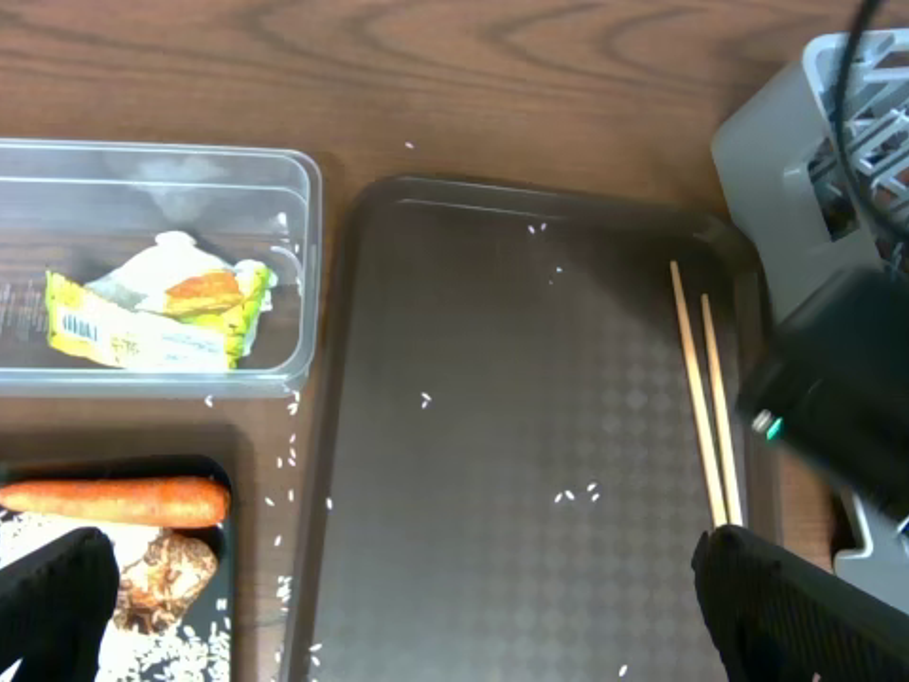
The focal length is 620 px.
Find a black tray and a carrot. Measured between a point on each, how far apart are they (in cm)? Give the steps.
Black tray: at (474, 578), depth ≈ 37.7 cm
Carrot: at (171, 502), depth ≈ 35.2 cm
Difference in the image plane ≈ 18.4 cm
Depth difference = 37.7 - 35.2 = 2.5 cm
Distance = √(difference in the image plane² + depth difference²) = √(18.4² + 2.5²) = 18.6 cm
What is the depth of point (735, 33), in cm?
51.1
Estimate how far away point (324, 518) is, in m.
0.380
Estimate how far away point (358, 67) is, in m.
0.476
